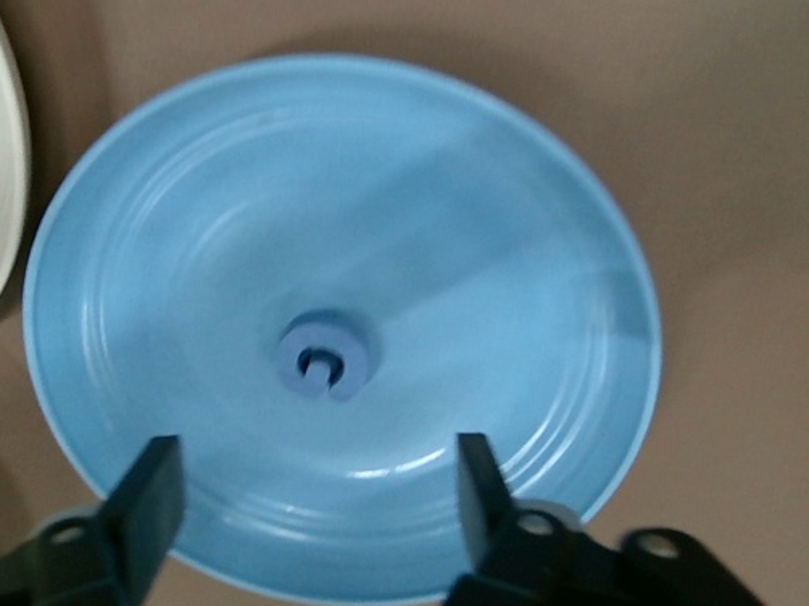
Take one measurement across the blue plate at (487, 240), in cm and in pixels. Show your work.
True size ≈ 18.7 cm
Opposite edges: (74, 463), (604, 190)
Size in pixels = √((604 − 74)² + (463 − 190)²) = 596 px
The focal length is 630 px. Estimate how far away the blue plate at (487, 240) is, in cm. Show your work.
Distance = focal length × true size / size in pixels = 630 × 18.7 / 596 = 19.8 cm
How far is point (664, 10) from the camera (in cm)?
17.3
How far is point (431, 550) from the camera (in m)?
0.223
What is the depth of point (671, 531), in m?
0.104
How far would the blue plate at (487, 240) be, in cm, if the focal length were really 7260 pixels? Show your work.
Distance = focal length × true size / size in pixels = 7260 × 18.7 / 596 = 227.8 cm
